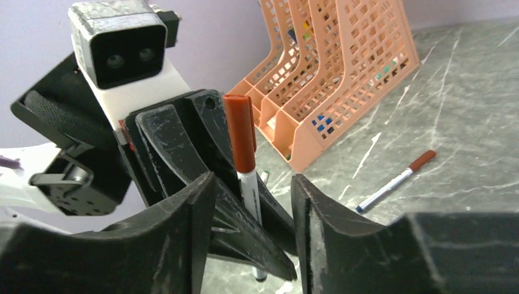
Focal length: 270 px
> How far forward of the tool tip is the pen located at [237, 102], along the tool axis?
1.0 cm
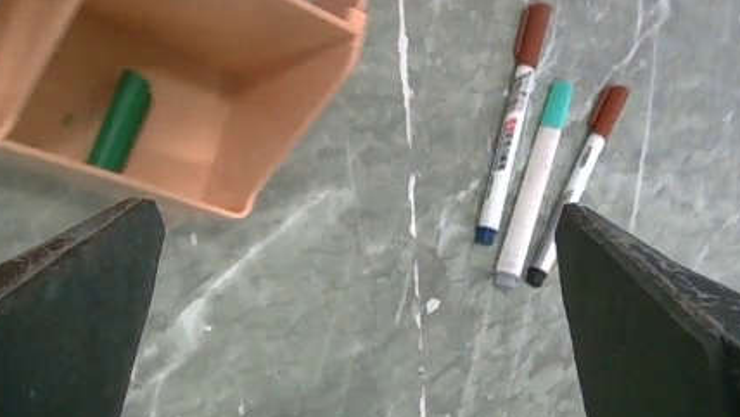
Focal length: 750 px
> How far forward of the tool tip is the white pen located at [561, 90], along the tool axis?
20.4 cm
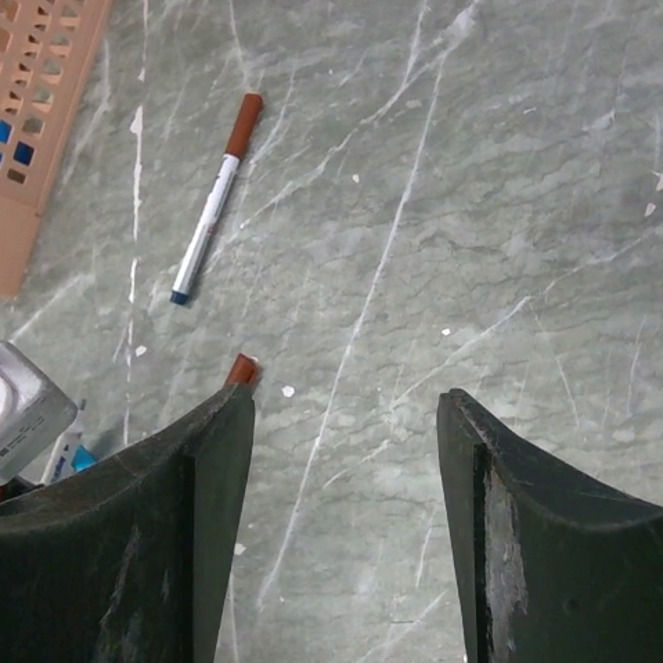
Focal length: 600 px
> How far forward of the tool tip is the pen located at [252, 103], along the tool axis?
27.2 cm
